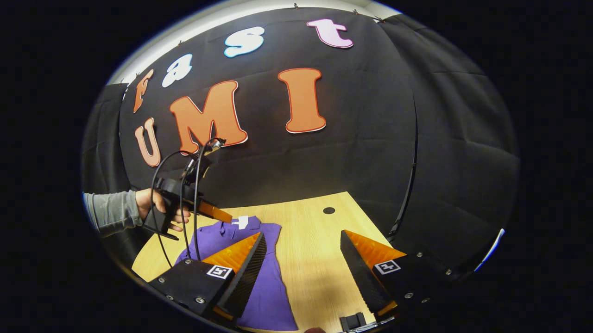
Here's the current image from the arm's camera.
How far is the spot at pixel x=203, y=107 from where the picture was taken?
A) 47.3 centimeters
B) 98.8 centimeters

A

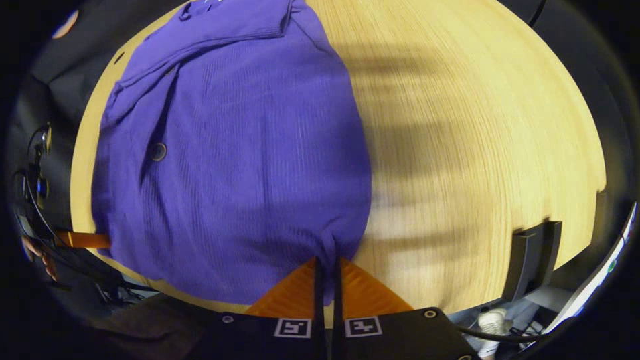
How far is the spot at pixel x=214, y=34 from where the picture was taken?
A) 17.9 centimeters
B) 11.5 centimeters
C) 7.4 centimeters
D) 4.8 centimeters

A

